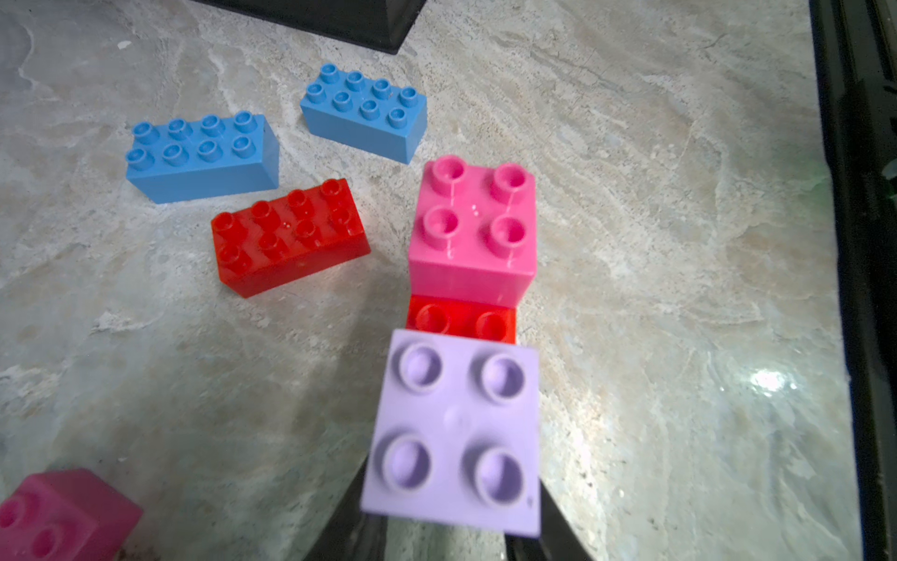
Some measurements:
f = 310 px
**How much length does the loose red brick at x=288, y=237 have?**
6.1cm

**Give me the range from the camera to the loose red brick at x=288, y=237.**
14.2cm

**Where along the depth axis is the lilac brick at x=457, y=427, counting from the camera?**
5.7cm

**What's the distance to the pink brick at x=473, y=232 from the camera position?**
7.3cm

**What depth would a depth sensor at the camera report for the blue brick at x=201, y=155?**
15.1cm

